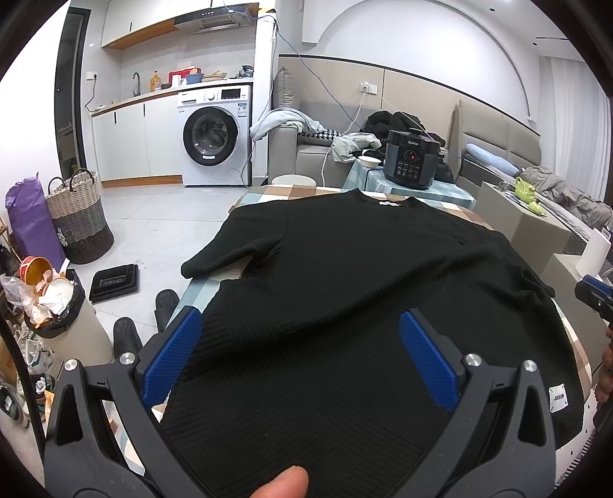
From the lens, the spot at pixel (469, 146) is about 6.8 feet away.
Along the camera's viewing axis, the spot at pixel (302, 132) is 5.5 feet out.
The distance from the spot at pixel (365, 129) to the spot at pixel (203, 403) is 7.4 feet.
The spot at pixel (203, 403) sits 0.5 feet from the camera.
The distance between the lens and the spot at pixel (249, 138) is 5.6 feet.
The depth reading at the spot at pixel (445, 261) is 1.1 feet.
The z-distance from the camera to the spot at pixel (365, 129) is 6.4 feet.
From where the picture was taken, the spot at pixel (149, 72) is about 5.5 feet away.
